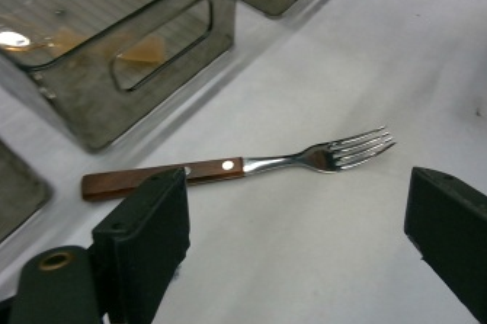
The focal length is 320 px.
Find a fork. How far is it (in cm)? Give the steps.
Pixel: (333, 156)
Opposite edges: (82, 194), (393, 144)
Apparent size = √((393 - 82)² + (194 - 144)²) = 315 px
Real size ≈ 21.4 cm
Depth = focal length · real size / apparent size = 320 · 21.4 / 315 = 21.7 cm
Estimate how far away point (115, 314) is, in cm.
6.8
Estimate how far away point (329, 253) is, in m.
0.194
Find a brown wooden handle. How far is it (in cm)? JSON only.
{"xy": [109, 185], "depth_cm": 18.9}
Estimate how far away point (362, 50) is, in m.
0.289
